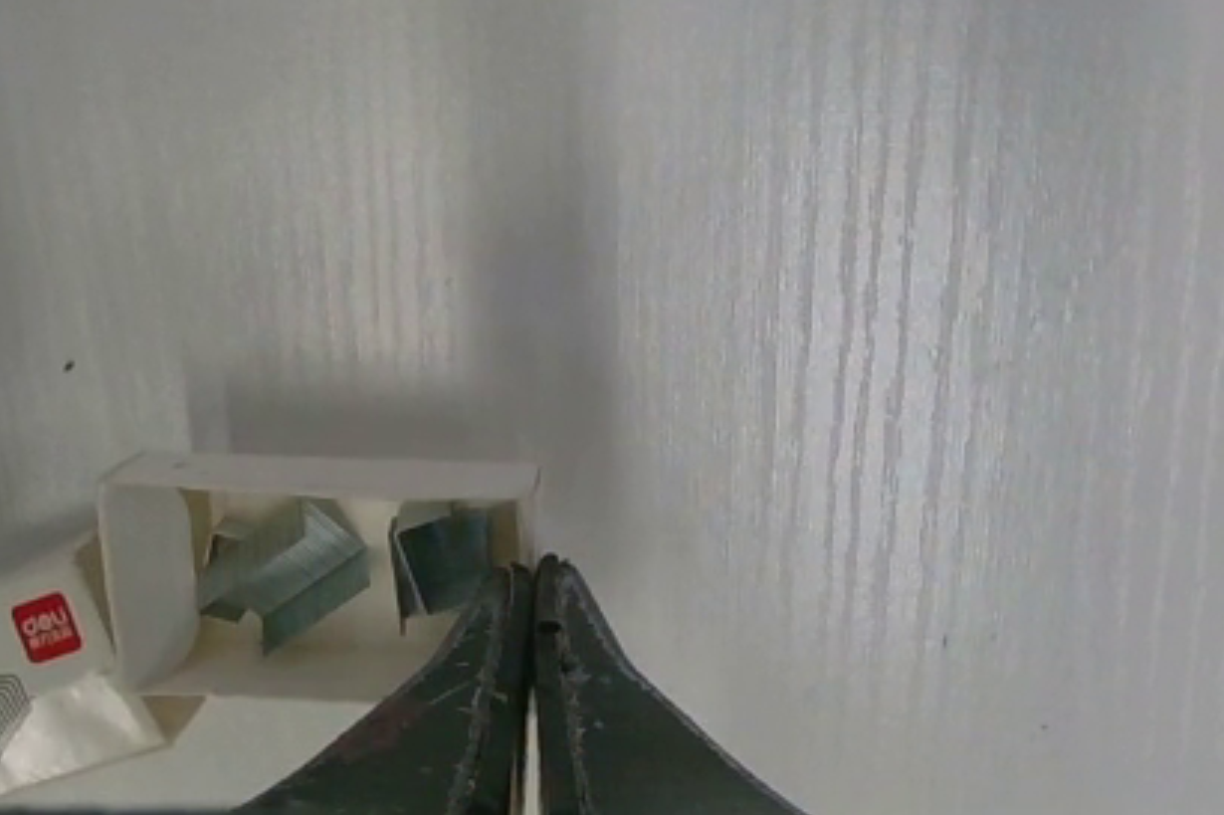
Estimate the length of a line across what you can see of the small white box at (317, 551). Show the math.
True size ≈ 3.1 cm
Edge pixels: (313, 695), (320, 457)
Size in the image = √((320 - 313)² + (695 - 457)²) = 238 px
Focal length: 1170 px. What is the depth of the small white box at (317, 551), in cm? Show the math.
Distance = focal length · true size / size in the image = 1170 · 3.1 / 238 = 15.2 cm
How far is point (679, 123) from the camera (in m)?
0.15
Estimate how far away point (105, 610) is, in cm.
15.9
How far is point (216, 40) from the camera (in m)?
0.15
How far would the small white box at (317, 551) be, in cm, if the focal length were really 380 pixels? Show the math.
Distance = focal length · true size / size in the image = 380 · 3.1 / 238 = 4.9 cm
